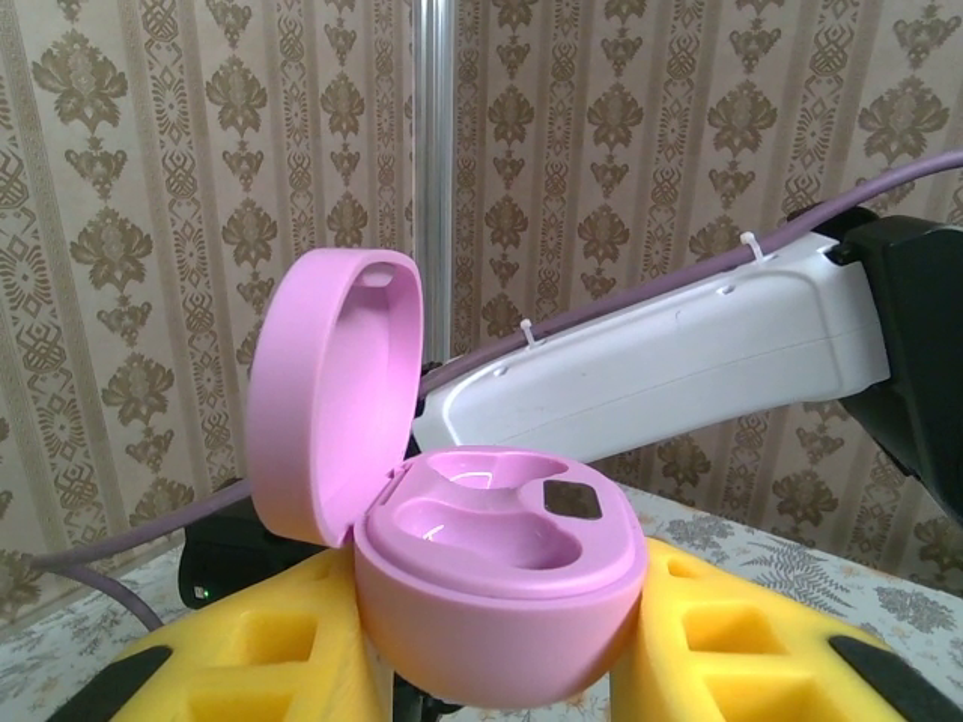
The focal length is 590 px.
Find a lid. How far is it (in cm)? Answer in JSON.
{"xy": [352, 412], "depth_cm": 9.7}
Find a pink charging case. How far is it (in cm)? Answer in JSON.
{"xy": [539, 612], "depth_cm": 6.2}
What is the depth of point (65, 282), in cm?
49.4
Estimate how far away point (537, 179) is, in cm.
75.6
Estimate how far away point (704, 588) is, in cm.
7.2
